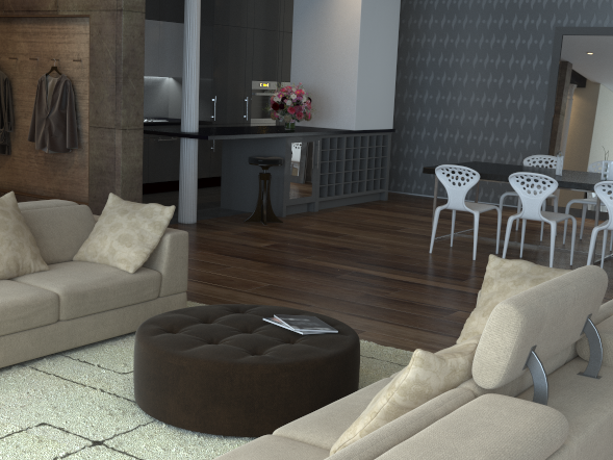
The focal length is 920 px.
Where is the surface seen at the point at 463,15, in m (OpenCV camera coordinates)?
(2.06, -2.82, 12.16)

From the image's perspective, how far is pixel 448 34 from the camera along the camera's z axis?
12.3 meters

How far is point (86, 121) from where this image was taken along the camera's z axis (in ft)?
27.5

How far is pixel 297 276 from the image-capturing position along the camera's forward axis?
284 inches

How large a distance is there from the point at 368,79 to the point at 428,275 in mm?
4404

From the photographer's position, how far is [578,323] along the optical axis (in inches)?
117

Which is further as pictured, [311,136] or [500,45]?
[500,45]

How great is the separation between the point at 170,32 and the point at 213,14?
2.07ft

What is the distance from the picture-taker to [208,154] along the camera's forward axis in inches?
491

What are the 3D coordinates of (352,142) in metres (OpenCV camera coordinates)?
(0.56, -1.07, 11.27)

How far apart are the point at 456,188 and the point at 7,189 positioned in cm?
439

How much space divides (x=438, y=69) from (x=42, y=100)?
19.1ft

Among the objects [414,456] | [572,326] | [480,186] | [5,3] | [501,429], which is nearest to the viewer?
[414,456]

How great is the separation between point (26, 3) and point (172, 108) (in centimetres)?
437

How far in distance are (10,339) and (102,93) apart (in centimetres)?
393

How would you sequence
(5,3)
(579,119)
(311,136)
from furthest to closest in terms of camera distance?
1. (579,119)
2. (311,136)
3. (5,3)

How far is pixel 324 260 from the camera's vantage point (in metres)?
7.89

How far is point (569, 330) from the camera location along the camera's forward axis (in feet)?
9.61

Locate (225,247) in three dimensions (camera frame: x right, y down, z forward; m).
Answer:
(-0.73, 0.15, 8.30)

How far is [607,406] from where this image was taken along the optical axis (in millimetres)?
2800

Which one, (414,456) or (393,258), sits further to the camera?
(393,258)

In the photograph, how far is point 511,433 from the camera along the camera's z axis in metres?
2.25

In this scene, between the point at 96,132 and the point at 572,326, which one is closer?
the point at 572,326
